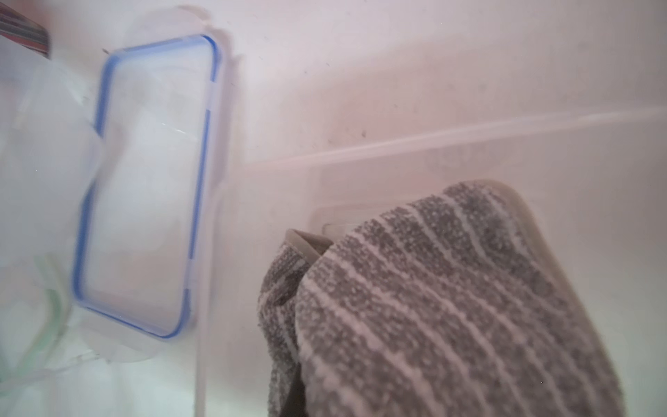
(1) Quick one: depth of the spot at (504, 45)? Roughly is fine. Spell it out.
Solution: One hundred thirty-six millimetres.
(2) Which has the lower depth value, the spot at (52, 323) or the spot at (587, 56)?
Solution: The spot at (587, 56).
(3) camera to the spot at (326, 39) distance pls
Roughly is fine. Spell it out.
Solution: One hundred sixty-nine millimetres.
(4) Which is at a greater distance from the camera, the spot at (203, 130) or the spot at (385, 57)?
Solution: The spot at (203, 130).
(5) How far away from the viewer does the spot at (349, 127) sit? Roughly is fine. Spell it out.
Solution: One hundred sixty millimetres.
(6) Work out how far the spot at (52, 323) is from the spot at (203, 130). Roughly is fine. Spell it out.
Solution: Two hundred fifty-three millimetres.
